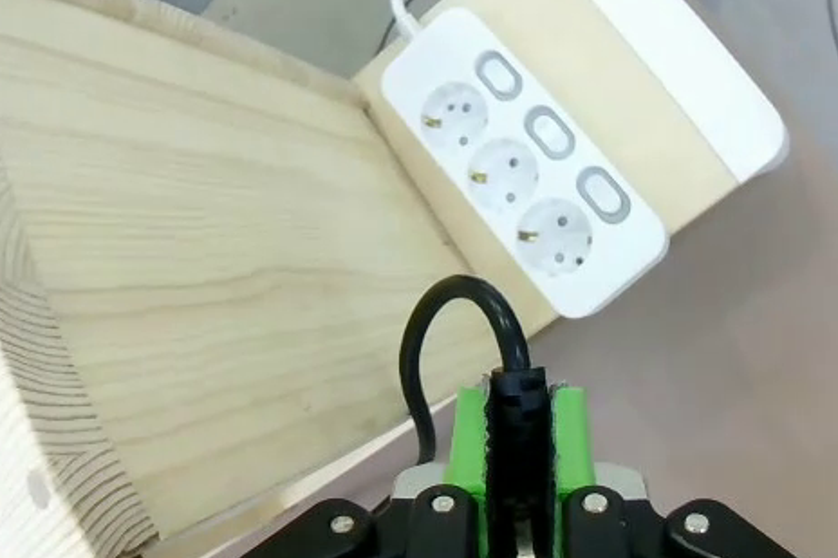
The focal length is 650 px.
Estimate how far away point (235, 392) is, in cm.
15.9
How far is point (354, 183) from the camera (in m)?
0.317
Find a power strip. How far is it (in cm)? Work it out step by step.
Pixel: (530, 163)
Edges: (470, 203), (572, 119)
Size in pixels = √((572 - 470)² + (203 - 119)²) = 132 px
Actual size ≈ 6.9 cm
Depth = focal length · actual size / size in pixels = 650 · 6.9 / 132 = 34.0 cm
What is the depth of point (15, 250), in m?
0.120
